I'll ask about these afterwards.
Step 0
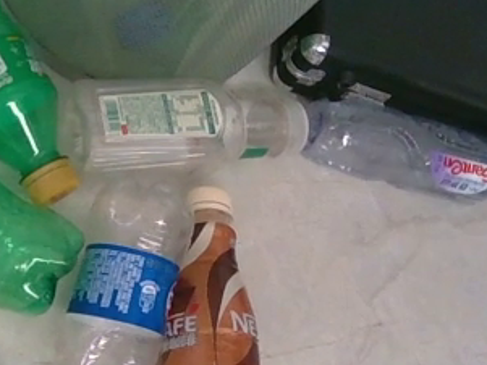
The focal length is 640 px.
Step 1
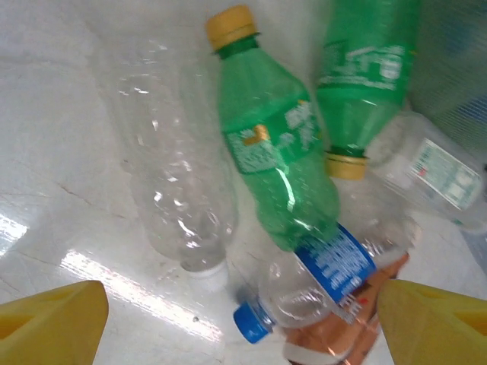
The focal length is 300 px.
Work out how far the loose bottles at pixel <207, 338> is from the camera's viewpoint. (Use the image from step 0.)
Roughly 35.2 centimeters.
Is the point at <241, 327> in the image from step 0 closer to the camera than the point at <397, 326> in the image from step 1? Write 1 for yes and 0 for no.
0
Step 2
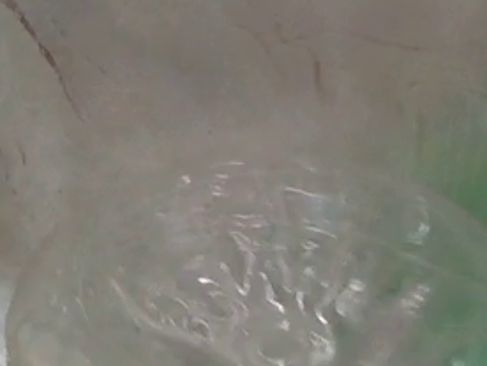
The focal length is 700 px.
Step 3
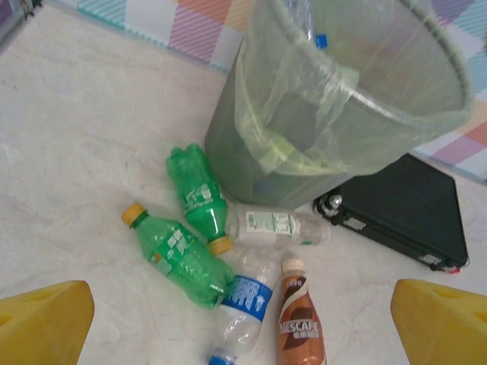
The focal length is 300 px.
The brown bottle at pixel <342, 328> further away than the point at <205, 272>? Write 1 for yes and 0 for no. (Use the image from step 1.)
1
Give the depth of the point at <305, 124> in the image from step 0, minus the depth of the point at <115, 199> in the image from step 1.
23.4 centimeters.
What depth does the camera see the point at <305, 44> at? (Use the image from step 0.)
Roughly 45.6 centimeters.
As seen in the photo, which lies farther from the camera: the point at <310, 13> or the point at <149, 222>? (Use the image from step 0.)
The point at <310, 13>.
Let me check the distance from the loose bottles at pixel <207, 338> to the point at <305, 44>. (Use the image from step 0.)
Roughly 22.0 centimeters.
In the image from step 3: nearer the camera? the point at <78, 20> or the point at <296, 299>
The point at <296, 299>.
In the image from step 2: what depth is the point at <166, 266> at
Roughly 11.3 centimeters.
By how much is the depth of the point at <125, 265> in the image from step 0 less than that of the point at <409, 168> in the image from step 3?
24.6 centimeters.
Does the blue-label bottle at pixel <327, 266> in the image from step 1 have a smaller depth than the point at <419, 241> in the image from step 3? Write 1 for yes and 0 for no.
1
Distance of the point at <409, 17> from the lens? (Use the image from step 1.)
Roughly 18.7 centimeters.
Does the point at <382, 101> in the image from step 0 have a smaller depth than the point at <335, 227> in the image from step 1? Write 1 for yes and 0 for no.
0
